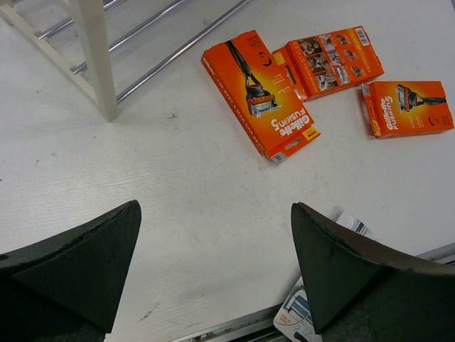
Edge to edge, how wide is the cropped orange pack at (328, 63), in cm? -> approx. 10.1 cm
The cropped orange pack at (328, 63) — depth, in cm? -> approx. 46.5 cm
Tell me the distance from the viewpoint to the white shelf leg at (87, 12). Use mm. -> approx. 182 mm
